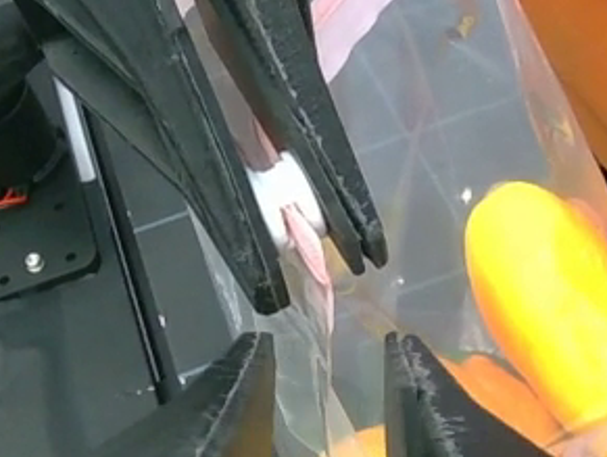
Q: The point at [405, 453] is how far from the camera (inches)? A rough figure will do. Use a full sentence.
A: The camera sees the point at [405, 453] at a depth of 4in.
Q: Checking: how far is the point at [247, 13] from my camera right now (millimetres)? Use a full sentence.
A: From where the picture was taken, the point at [247, 13] is about 120mm away.
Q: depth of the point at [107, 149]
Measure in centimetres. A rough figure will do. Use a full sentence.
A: Along the camera's viewing axis, the point at [107, 149] is 54cm out.
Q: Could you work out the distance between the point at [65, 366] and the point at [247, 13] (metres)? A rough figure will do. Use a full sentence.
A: A string stretched from the point at [65, 366] to the point at [247, 13] would measure 0.36m.
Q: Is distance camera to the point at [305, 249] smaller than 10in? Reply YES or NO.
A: YES
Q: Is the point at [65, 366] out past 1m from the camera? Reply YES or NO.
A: NO
